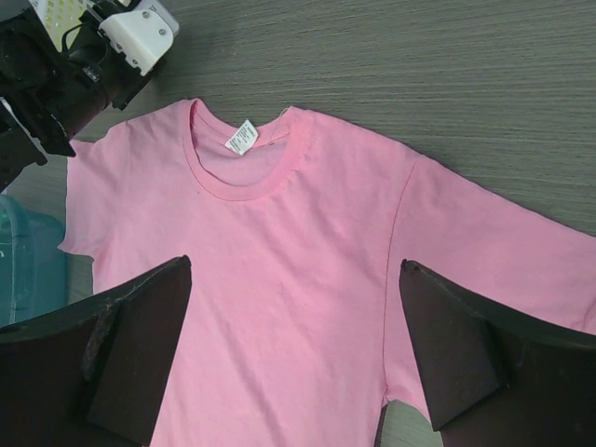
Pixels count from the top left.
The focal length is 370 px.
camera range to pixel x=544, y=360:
61 millimeters
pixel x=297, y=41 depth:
388 millimeters
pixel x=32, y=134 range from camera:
334 millimeters
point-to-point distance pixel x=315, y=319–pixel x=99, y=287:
355 millimeters
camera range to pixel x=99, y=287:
529 millimeters
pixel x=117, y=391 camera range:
92 millimeters
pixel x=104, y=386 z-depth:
85 millimeters
